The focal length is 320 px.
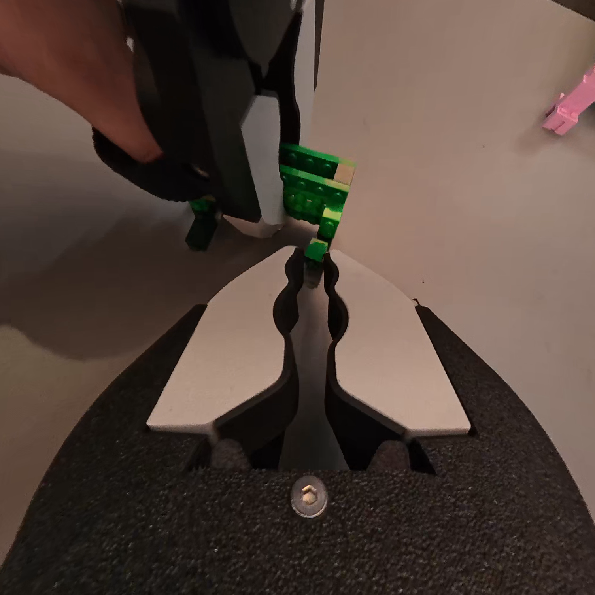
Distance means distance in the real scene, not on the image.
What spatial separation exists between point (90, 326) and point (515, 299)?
0.221m

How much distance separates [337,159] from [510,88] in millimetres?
209

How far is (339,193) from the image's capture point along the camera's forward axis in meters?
0.129

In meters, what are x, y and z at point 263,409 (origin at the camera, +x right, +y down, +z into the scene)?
(-0.007, 0.023, 0.070)

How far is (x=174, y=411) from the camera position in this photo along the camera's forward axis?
2.70 inches

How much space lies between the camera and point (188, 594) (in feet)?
0.143

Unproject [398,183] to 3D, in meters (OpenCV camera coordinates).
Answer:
(0.064, -0.072, 0.193)

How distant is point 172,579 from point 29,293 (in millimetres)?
154

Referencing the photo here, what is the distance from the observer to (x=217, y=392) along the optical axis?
72 mm

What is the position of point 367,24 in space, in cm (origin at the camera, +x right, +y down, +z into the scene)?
(5.6, -21.6, 23.4)

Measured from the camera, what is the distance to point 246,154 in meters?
0.088

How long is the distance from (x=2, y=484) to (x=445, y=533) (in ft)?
0.522

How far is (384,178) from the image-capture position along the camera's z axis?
19.3 centimetres

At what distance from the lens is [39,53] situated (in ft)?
0.214

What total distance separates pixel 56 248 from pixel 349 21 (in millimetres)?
259

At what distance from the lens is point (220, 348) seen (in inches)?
3.24

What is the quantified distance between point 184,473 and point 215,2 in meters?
0.082

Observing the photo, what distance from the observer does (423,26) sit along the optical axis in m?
0.242
